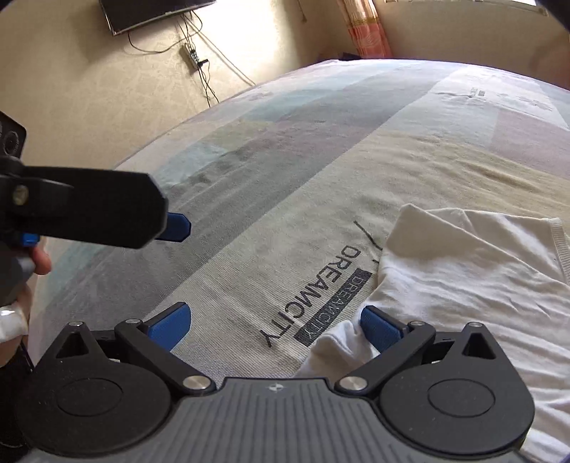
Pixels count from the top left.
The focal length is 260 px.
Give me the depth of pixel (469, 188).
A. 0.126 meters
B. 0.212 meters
B

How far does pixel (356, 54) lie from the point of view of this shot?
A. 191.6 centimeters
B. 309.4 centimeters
A

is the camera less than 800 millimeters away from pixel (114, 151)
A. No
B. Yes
A

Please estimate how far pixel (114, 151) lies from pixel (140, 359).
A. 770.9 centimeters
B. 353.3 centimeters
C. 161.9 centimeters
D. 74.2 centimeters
C

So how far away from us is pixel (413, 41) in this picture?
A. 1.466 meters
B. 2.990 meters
A

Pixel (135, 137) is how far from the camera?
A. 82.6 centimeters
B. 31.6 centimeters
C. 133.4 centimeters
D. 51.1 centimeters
C

